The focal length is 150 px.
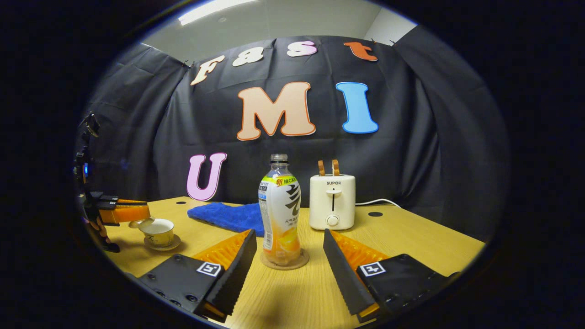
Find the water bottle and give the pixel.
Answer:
[279, 210]

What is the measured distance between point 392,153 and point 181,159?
4.046 feet

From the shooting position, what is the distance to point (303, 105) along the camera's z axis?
62.2 centimetres

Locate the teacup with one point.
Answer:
(158, 230)

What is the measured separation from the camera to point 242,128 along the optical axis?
690 millimetres

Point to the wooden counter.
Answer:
(411,246)

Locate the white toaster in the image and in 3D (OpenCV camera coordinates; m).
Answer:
(332,201), at (0.100, 0.096, 0.351)

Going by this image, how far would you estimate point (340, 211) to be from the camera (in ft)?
1.134

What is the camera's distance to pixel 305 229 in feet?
1.284

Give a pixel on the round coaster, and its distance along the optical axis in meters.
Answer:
(284, 262), 0.201 meters

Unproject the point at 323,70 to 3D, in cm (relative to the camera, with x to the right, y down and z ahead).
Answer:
(16.4, -58.5, 60.2)

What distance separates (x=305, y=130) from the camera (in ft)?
2.046

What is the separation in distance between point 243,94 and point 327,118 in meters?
0.486

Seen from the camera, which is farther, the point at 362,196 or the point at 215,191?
the point at 215,191

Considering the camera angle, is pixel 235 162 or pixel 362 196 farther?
pixel 235 162

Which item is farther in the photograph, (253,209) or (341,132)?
(341,132)

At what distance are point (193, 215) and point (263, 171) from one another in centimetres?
38.6

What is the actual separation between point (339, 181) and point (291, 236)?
204 mm

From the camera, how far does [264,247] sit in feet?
0.690

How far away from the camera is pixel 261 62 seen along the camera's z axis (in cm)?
69.1

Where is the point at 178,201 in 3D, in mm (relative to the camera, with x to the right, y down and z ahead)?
(-621, 207, 599)

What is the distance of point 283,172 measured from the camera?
203 mm
